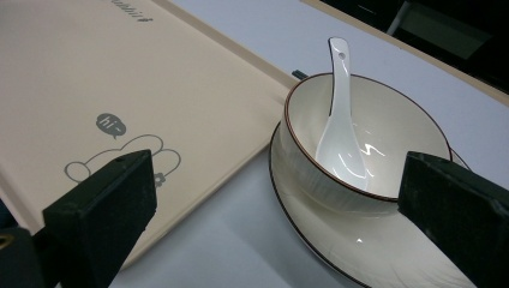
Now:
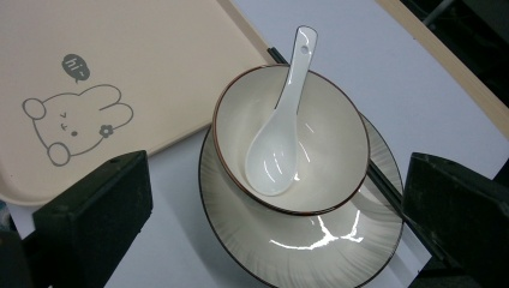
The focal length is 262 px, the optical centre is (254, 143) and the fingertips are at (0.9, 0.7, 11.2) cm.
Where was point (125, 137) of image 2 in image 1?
[179, 181]
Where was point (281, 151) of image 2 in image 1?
[347, 153]
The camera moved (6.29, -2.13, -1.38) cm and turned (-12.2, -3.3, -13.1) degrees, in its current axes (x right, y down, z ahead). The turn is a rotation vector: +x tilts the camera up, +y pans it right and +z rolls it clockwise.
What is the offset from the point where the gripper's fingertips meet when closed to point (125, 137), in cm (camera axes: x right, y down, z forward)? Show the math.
Match in image 1: (179, 181)
Lens distortion: small
With the camera's turn undone = (179, 181) rotated by (12.2, 3.3, 13.1) degrees = (195, 109)
Shift in x = 195 - 125 = 70 px
Pixels from centre = 195 - 254 = -59 px
Depth = (focal length * move right - pixels from centre * move ahead) / shift = (262 * 6.29 - (-59) * (-1.38)) / 70 = (1647.98 - 81.42) / 70 = 1566.56 / 70 = 22.4 cm
Right of the camera = (x - centre x) * depth / focal length = (125 - 254) * 22.4 / 262 = -11.0 cm
Down from the camera = (y - centre y) * depth / focal length = (137 - 143) * 22.4 / 262 = -0.5 cm
From the fingertips = (right, down, depth) - fingertips = (-11.0, -0.5, 22.4) - (0.9, 0.7, 11.2) = (-11.9, -1.2, 11.2) cm
If I closed now, would that point be between the fingertips? no
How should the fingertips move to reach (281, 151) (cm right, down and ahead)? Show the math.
Match in image 1: (347, 153)
Lens distortion: small
With the camera's turn undone = (347, 153) rotated by (12.2, 3.3, 13.1) degrees = (366, 120)
Shift in x = 366 - 281 = 85 px
Pixels from centre = 366 - 254 = 112 px
Depth = (focal length * move right - pixels from centre * move ahead) / shift = (262 * 6.29 - 112 * (-1.38)) / 85 = (1647.98 - (-154.56)) / 85 = 1802.54 / 85 = 21.2 cm
Right of the camera = (x - centre x) * depth / focal length = (281 - 254) * 21.2 / 262 = 2.2 cm
Down from the camera = (y - centre y) * depth / focal length = (151 - 143) * 21.2 / 262 = 0.6 cm
From the fingertips = (right, down, depth) - fingertips = (2.2, 0.6, 21.2) - (0.9, 0.7, 11.2) = (1.3, -0.1, 10.0) cm
If I closed now, would that point be between the fingertips? no
